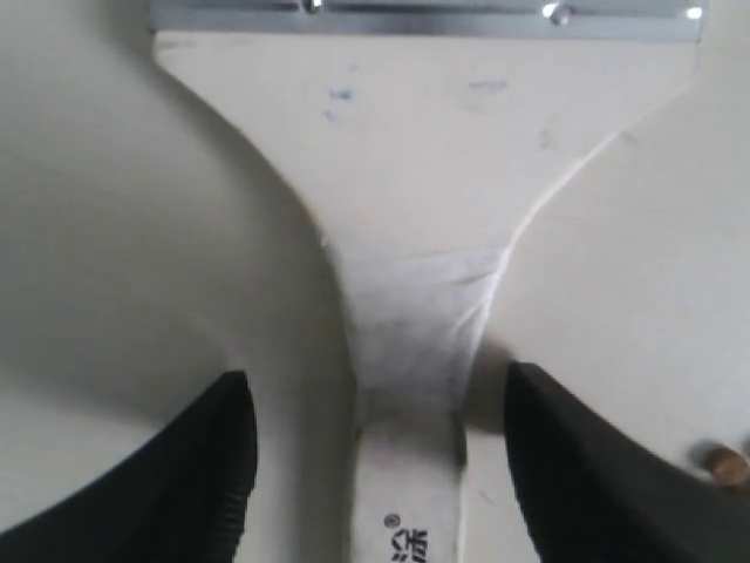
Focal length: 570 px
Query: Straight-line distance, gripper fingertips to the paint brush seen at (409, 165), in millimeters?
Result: It's 52 millimeters.
